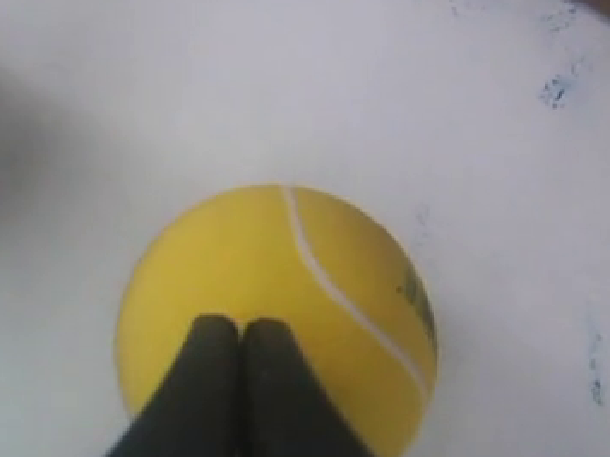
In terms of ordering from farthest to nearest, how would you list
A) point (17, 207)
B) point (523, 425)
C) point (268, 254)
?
point (523, 425), point (17, 207), point (268, 254)

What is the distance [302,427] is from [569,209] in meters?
0.132

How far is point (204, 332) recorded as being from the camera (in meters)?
0.110

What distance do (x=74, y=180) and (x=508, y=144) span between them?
100 millimetres

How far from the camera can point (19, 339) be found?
179 mm

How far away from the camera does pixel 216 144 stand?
187 millimetres

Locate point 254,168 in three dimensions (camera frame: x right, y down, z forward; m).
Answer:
(-0.011, -0.013, 0.189)

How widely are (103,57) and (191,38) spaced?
2.0 cm

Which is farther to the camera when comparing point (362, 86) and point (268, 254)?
point (362, 86)

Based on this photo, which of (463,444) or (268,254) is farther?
(463,444)

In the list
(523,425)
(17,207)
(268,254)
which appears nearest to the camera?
(268,254)

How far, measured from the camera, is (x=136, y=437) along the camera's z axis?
0.280 ft

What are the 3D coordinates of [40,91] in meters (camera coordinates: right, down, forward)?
(-0.058, -0.030, 0.180)

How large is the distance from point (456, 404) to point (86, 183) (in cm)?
9.6

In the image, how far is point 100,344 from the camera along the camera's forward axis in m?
0.182

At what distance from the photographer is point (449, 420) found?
197mm

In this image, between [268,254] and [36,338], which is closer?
[268,254]

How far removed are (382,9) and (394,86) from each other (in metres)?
0.018

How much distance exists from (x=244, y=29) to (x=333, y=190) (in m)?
0.042

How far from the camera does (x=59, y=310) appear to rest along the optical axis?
7.12 inches

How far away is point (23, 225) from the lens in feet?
0.588

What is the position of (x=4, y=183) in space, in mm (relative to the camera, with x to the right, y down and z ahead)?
(-65, -9, 178)

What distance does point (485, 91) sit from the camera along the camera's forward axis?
0.199 meters
